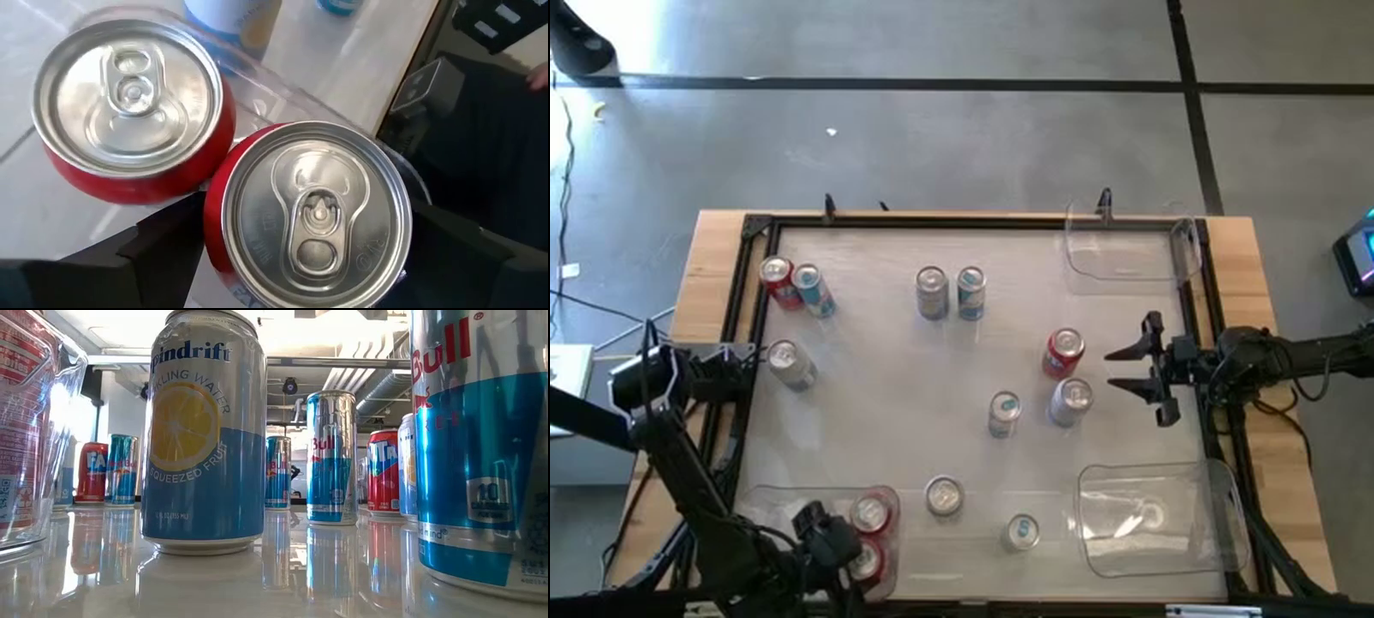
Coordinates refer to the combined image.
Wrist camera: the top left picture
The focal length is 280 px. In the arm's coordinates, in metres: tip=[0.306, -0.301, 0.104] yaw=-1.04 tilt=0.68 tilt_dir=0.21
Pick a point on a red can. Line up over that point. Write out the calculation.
Red can: pixel (313, 213)
Where the gripper would land: (301, 204)
Offset right in the picture ≈ -0.007 m, after correcting for the viewing angle (in raw pixels, the point is right of the landing spot)
Offset up in the picture ≈ -0.006 m
Picture right, in the arm's axes = (cos(yaw), sin(yaw)) = (cos(-1.04), sin(-1.04)) = (0.506, -0.862)
Picture up, in the arm's axes = (-sin(yaw), cos(yaw)) = (0.862, 0.506)
Move = offset right × picture right + offset up × picture up = -0.007 × (0.506, -0.862) + (-0.006) × (0.862, 0.506) = (-0.009, 0.003) m
Goal = tip + move = (0.306, -0.301) + (-0.009, 0.003) = (0.297, -0.298) m
Length of the move = √((-0.009)² + 0.003²) = 0.009 m
Already lined up (within 0.02 m)? 0.009 < 0.02, so yes
